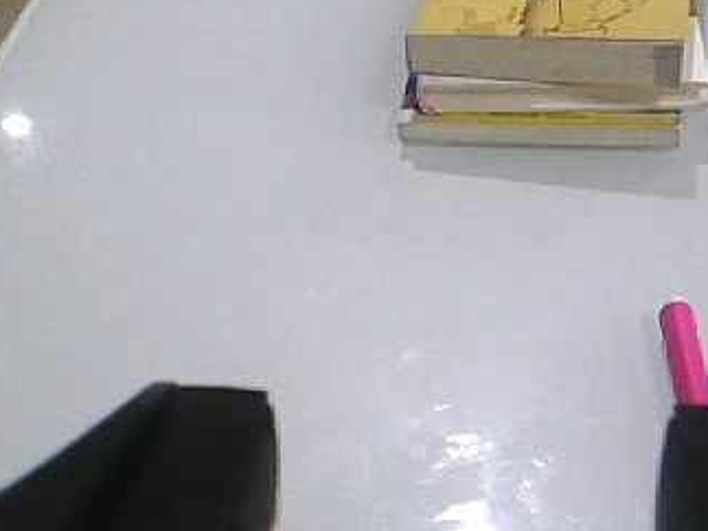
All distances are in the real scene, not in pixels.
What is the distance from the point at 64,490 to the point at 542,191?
481 mm

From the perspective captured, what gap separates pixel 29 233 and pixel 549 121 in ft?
0.909

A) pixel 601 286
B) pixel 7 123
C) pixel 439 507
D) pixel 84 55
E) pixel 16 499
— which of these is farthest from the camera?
pixel 84 55

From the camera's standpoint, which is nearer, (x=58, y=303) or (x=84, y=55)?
(x=58, y=303)

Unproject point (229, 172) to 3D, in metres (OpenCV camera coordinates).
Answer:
(-0.067, -0.051, 0.597)

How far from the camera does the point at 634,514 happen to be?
420mm

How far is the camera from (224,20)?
70.4 cm

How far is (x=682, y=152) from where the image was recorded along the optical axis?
56.3cm

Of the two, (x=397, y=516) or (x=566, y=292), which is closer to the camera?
(x=397, y=516)

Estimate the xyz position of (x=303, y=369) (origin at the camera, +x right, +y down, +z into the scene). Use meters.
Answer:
(-0.022, 0.047, 0.494)

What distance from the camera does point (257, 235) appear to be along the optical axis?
559 mm

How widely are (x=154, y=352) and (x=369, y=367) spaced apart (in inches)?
3.97

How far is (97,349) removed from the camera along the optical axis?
518mm

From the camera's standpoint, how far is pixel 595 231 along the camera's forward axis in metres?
0.530

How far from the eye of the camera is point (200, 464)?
10.2cm

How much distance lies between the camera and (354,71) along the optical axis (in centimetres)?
65.0

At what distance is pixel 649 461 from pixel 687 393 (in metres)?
0.032

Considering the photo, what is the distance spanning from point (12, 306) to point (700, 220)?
0.340m

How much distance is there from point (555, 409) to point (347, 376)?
9.4 cm

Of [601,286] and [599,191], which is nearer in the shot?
[601,286]

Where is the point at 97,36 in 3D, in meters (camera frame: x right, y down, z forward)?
(-0.162, -0.146, 0.705)

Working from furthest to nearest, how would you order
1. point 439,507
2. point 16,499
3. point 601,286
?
point 601,286, point 439,507, point 16,499

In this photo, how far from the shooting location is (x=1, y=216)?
0.592 m
